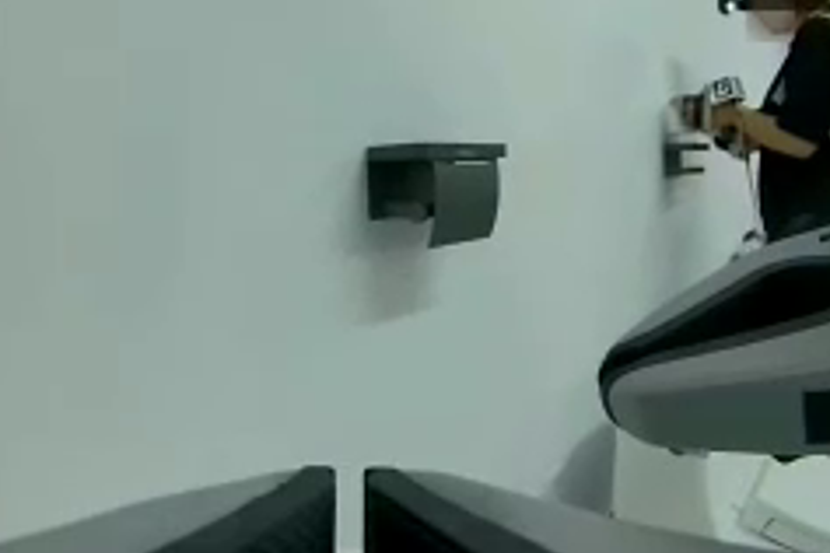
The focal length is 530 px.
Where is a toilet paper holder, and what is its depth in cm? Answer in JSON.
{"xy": [436, 183], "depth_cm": 63.2}
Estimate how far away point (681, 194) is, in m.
1.476
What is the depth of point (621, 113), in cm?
119.4
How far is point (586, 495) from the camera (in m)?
1.170
